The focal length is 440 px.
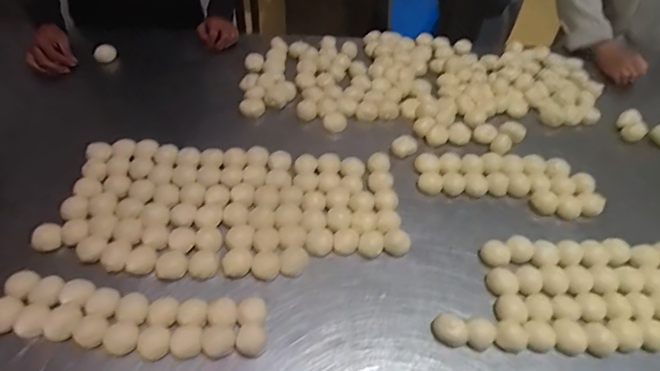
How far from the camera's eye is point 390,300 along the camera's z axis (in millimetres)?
658

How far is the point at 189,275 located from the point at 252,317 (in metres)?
0.124

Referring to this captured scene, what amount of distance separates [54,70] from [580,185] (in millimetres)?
1043

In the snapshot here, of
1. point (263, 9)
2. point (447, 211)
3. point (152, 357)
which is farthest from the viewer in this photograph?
point (263, 9)

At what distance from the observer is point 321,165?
0.802 m

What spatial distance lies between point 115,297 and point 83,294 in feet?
0.140

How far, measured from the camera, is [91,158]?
74.6 centimetres

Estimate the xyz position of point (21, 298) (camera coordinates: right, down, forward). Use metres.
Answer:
(-0.420, 0.154, 0.594)

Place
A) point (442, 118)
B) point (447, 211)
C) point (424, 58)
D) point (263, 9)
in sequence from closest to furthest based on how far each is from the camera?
1. point (447, 211)
2. point (442, 118)
3. point (424, 58)
4. point (263, 9)

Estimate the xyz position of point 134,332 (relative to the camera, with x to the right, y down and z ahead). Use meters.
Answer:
(-0.262, 0.197, 0.584)

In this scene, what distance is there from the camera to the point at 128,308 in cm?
60.4

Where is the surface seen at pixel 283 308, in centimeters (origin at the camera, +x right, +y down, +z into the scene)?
(-6.9, 18.1, 64.1)

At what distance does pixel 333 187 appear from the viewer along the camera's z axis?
0.770 metres

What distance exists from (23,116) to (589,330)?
4.291 ft

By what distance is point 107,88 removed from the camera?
3.282ft

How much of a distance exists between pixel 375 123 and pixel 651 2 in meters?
0.743

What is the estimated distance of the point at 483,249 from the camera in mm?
706

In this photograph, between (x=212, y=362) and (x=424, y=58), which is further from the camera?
(x=424, y=58)

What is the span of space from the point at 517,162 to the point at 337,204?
353 mm

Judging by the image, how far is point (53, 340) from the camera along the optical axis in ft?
1.906

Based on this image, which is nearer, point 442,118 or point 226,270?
point 226,270

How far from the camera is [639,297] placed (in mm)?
655

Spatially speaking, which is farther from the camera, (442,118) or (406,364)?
(442,118)
